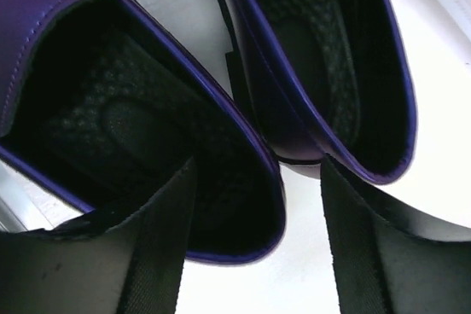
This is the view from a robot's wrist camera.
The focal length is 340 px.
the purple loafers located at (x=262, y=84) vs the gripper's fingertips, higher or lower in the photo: higher
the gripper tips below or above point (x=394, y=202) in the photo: above
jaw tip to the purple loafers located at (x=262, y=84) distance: 4 centimeters
